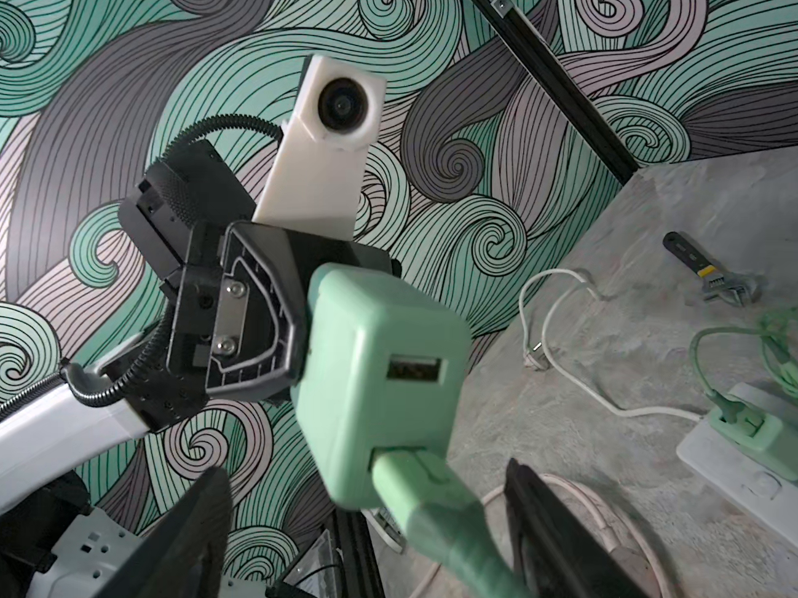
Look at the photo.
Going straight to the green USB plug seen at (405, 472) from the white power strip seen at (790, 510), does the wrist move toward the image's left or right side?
left
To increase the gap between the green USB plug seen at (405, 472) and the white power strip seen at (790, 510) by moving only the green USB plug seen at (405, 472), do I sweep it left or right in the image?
left
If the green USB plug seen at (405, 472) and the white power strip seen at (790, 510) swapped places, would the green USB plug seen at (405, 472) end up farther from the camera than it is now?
yes
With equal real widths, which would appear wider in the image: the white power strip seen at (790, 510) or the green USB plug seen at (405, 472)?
the green USB plug
